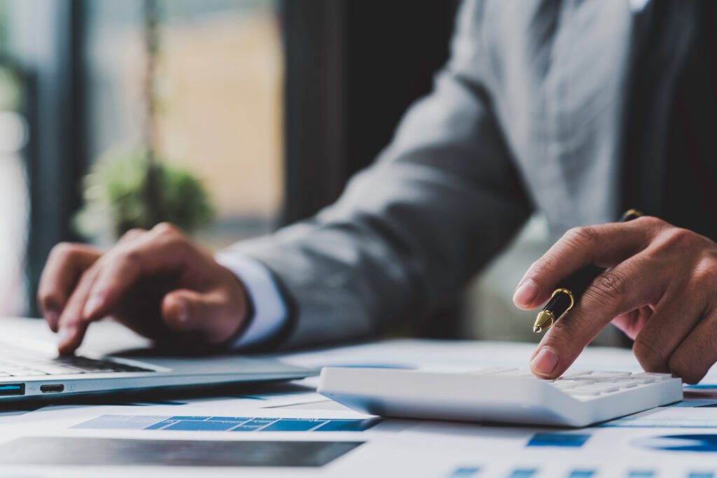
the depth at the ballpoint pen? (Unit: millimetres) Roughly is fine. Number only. 608
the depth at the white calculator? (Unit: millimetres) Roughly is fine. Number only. 511
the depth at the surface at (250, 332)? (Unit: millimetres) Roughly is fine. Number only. 844
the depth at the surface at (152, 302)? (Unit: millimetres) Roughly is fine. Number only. 858
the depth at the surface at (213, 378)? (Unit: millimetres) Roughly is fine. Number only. 643
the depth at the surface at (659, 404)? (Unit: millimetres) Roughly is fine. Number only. 594
